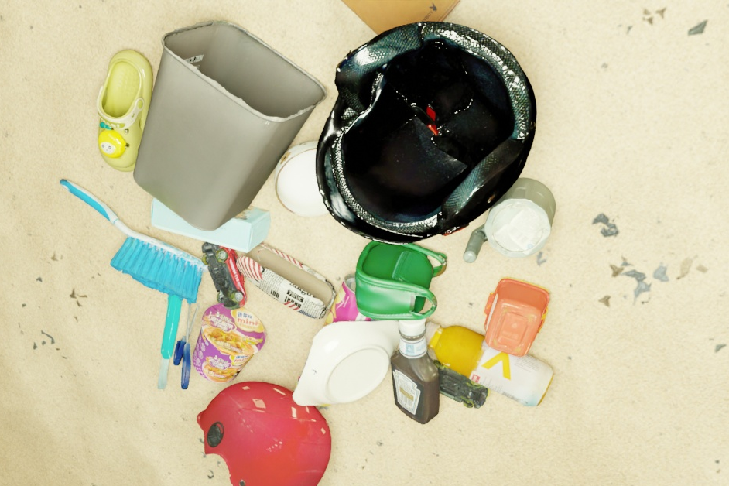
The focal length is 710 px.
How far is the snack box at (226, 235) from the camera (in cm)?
111.0
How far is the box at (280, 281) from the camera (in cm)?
110.4
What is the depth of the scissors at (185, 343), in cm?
120.8
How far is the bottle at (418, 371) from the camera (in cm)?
104.5
